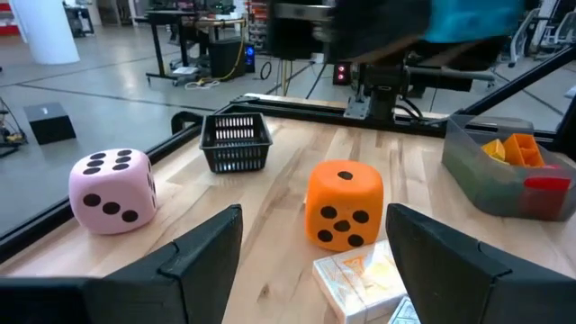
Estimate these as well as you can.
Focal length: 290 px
[request] Is the gripper more to the left than the orange die seen at x=345, y=198 is? (yes/no)
[reply] yes
[request] I want to know how far the pink die seen at x=111, y=184 is from the camera. In m, please.
[reply] about 0.317 m
[request] How far must the arm move sideways so the gripper is aligned with the pink die seen at x=111, y=184? In m, please.
[reply] 0.208 m left
[request] remaining fingertip advance to the orange die seen at x=345, y=198? In m, please.
[reply] about 0.170 m
